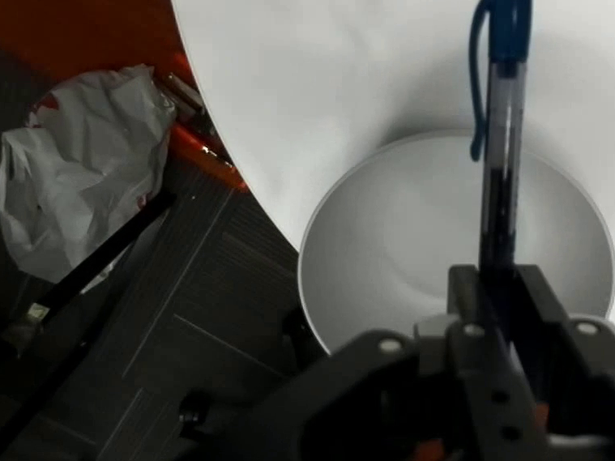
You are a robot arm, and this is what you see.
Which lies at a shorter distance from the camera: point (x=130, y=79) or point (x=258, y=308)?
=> point (x=130, y=79)
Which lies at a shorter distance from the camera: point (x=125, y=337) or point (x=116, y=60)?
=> point (x=116, y=60)
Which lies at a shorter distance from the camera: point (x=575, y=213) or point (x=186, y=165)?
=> point (x=575, y=213)
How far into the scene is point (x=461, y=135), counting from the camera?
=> 324 millimeters
